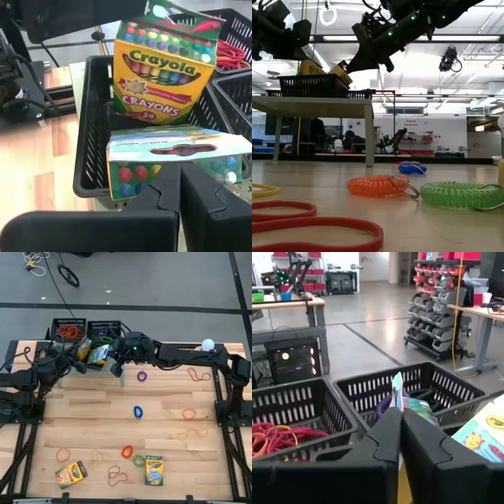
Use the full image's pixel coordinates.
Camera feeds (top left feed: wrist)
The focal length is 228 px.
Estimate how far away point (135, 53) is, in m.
0.162
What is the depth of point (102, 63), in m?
0.250
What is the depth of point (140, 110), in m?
0.209
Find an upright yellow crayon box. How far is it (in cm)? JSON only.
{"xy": [161, 70], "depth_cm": 17.0}
